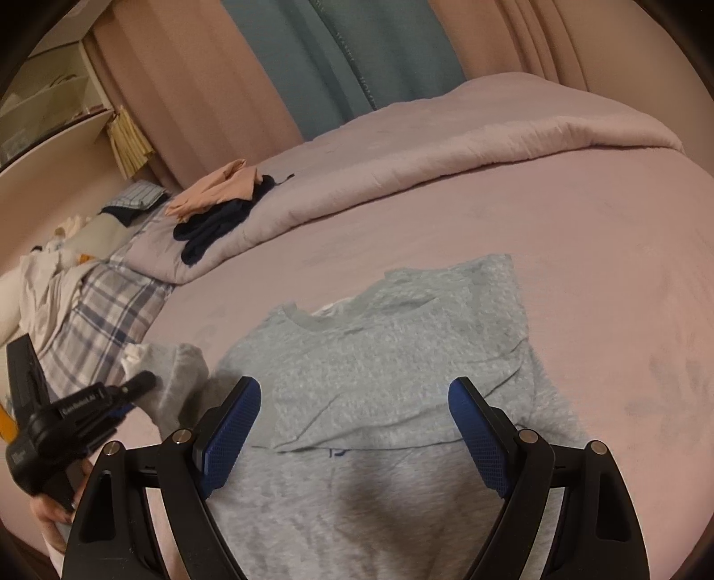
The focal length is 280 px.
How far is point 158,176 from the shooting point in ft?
3.924

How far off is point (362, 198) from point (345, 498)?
20.02 inches

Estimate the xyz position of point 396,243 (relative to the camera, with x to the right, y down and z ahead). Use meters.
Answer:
(0.060, -0.094, 0.401)

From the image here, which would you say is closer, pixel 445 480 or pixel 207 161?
pixel 445 480

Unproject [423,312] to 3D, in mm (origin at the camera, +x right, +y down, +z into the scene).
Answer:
(68, 6, 275)

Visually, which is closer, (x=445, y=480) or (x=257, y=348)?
(x=445, y=480)

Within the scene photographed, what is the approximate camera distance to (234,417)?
0.086 metres

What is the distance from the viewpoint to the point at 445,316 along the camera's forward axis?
0.854 ft

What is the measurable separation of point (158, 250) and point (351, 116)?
0.979 meters

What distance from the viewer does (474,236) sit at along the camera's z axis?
33.6 centimetres

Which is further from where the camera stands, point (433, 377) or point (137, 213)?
point (137, 213)

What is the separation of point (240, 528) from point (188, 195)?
774 millimetres

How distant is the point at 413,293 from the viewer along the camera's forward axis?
0.288 m

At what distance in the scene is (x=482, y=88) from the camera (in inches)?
27.36

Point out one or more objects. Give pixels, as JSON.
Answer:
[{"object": "pink sheet", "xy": [603, 223]}]

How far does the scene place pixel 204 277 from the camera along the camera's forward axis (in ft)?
2.345

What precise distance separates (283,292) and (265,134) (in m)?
1.135

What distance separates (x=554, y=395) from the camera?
0.162 m
